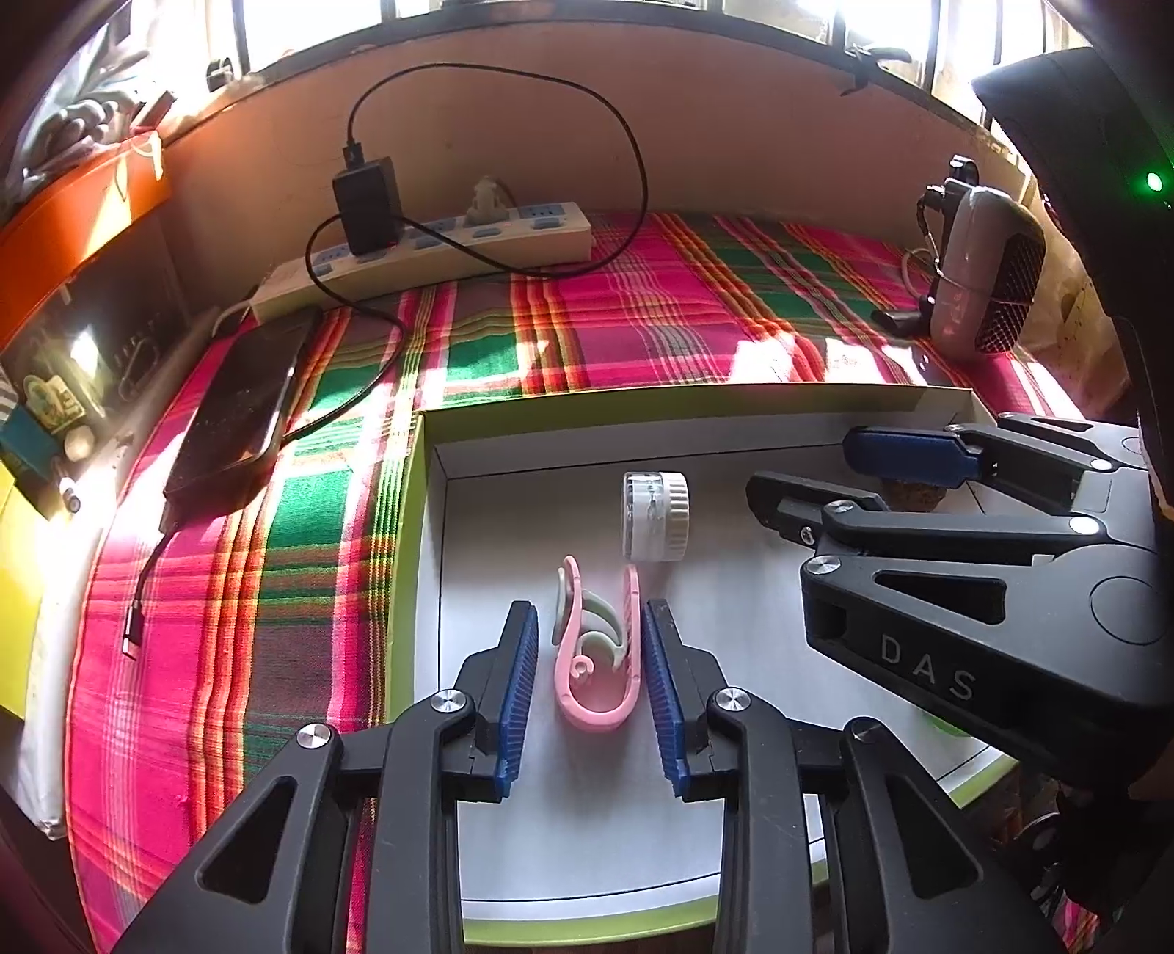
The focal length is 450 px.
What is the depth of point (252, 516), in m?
0.15
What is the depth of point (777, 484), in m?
0.13
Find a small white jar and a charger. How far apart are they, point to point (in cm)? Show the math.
Small white jar: at (655, 516), depth ≈ 12.4 cm
Charger: at (367, 202), depth ≈ 23.2 cm
Difference across the image ≈ 26.5 cm
Depth difference = 23.2 − 12.4 = 10.8 cm
Straight-line distance = √(difference across the image² + depth difference²) = √(26.5² + 10.8²) = 28.6 cm
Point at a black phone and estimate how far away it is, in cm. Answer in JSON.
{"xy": [243, 412], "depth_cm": 17.9}
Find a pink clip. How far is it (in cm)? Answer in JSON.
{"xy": [595, 654], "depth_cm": 11.2}
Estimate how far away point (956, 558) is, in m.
0.07
